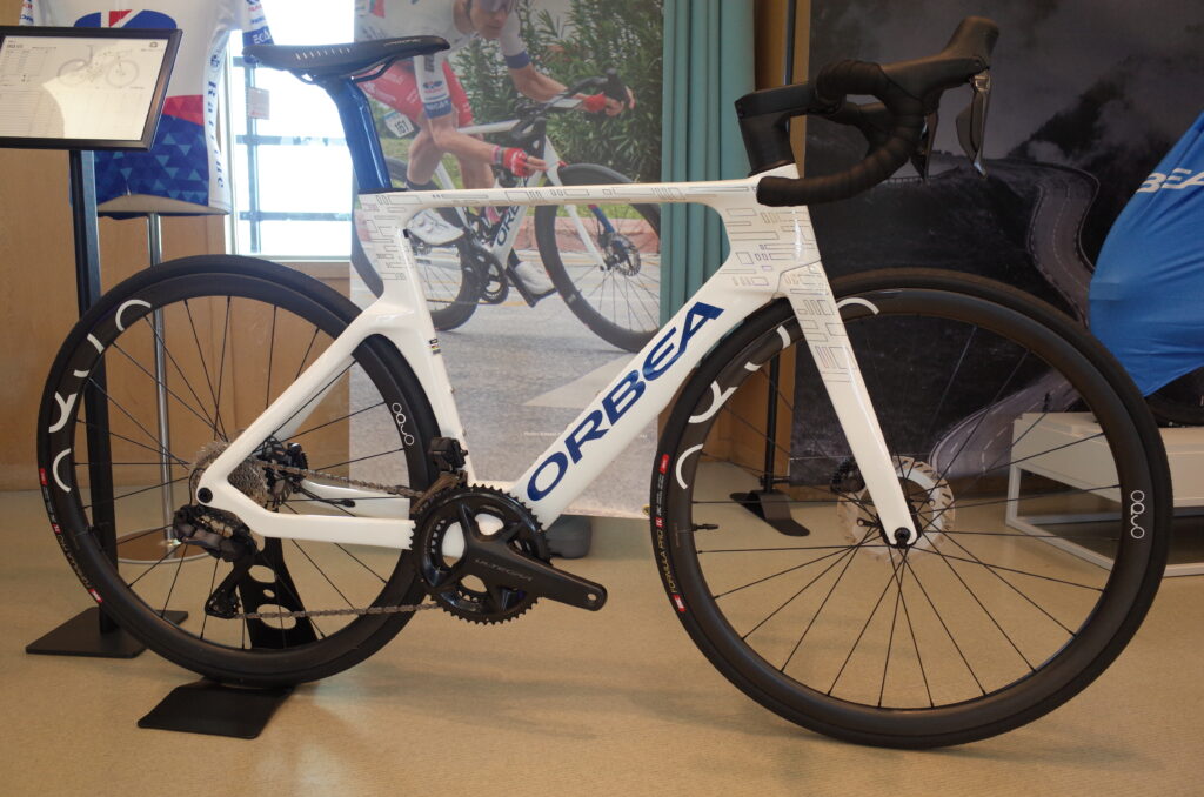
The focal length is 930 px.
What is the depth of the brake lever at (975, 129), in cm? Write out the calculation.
Opposite edges: (986, 69), (978, 173)
Real span ≈ 10.9 cm
Apparent span = √((986 − 978)² + (173 − 69)²) = 104 px
Depth = focal length × real span ÷ apparent span = 930 × 10.9 ÷ 104 = 97.5 cm
